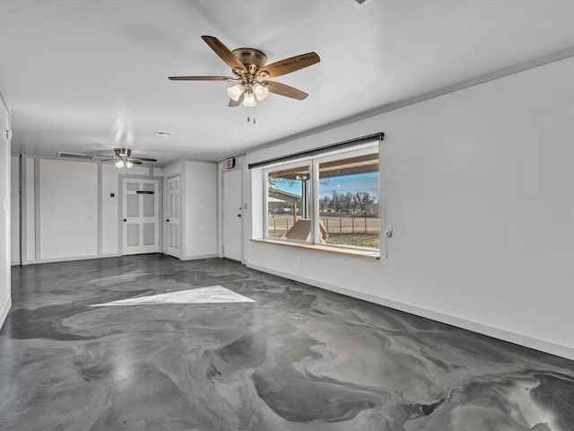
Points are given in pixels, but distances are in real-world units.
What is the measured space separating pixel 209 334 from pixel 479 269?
8.63 feet

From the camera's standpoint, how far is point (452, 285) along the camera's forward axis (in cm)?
333

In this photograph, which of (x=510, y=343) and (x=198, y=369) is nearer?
(x=198, y=369)

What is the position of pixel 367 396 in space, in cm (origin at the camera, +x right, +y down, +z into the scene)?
(51, 114, 208)

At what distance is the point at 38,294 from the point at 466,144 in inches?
224

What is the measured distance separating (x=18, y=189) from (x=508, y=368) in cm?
876

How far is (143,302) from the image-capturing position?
13.8 feet

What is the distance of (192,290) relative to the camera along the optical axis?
4.81 metres

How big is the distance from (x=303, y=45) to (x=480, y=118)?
1846 mm

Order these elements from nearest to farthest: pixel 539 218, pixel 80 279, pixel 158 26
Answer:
pixel 158 26
pixel 539 218
pixel 80 279

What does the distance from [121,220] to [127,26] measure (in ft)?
22.8

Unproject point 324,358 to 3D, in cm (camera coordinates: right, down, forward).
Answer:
(30, 114, 262)

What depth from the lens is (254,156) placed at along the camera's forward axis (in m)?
6.45

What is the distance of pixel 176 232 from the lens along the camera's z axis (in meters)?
8.12

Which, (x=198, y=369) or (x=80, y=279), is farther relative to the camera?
(x=80, y=279)

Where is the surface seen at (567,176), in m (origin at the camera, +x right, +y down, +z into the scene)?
(2.18, -0.30, 2.57)

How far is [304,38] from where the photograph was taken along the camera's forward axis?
2.34m

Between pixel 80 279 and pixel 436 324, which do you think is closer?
pixel 436 324

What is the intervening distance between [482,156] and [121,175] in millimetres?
7892

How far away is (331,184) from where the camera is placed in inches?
199

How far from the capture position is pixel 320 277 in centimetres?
492

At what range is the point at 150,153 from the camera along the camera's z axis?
23.2 feet

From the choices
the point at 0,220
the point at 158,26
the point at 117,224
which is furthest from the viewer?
the point at 117,224
